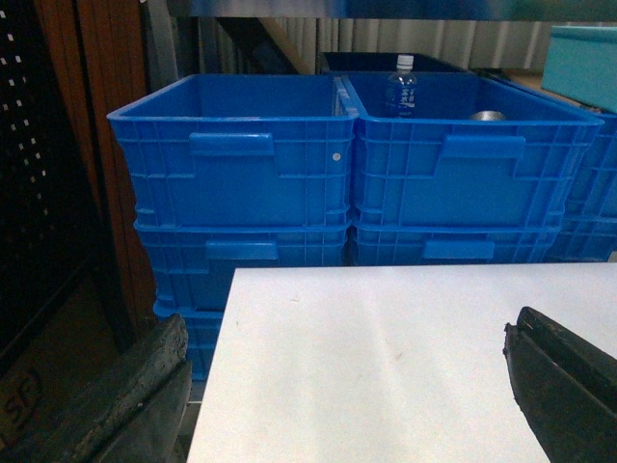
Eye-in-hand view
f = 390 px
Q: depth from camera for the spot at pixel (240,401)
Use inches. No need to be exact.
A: 15
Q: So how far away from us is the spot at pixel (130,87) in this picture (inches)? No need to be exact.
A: 33
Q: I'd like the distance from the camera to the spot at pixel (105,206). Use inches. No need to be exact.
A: 38
